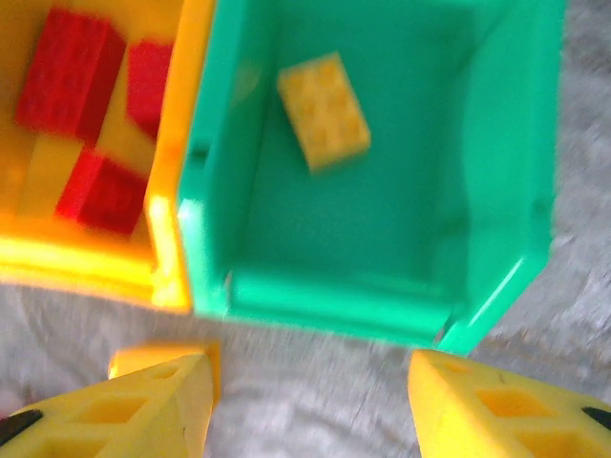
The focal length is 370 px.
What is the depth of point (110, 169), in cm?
16.0
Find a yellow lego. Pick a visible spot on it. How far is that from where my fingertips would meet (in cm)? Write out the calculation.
Where the fingertips would meet: at (310, 370), depth ≈ 9.3 cm
Yellow lego: at (321, 104), depth ≈ 18.5 cm
Forward = object depth − fingertip depth = 18.5 − 9.3 = 9.2 cm
Right of the fingertips ≈ 0.6 cm
Down from the fingertips ≈ -9.8 cm
Total distance = √(forward² + right² + down²) = √(9.2² + 0.6² + (-9.8)²) = 13.5 cm
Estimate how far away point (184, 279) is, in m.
0.147
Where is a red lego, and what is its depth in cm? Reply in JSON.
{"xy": [74, 66], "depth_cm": 18.6}
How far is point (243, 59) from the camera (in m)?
0.136
